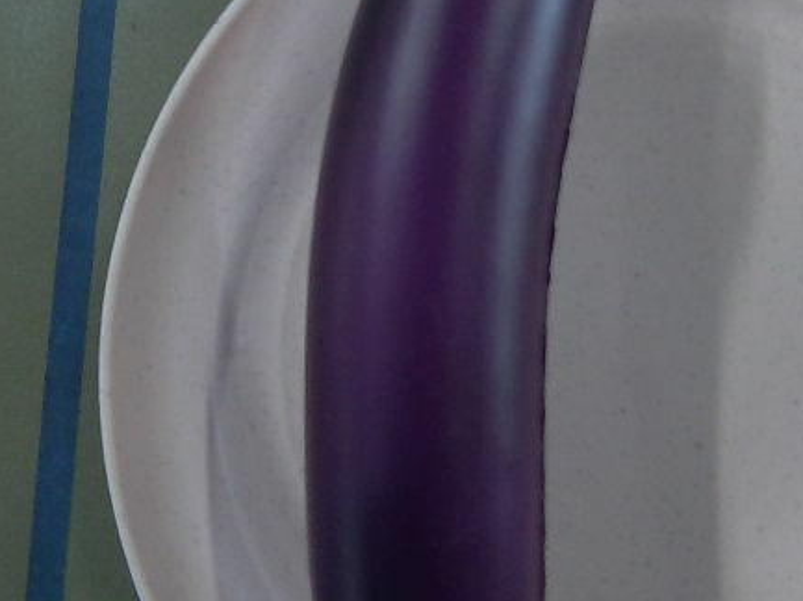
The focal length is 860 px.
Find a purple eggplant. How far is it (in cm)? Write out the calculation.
Position in the image: (451, 114)
Edges: (315, 210), (552, 230)
Apparent size = sqrt((552 - 315)^2 + (230 - 210)^2) = 238 px
Physical size ≈ 3.8 cm
Depth = focal length * physical size / apparent size = 860 * 3.8 / 238 = 13.7 cm
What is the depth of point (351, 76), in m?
0.141
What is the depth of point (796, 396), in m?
0.178
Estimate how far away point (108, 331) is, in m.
0.183
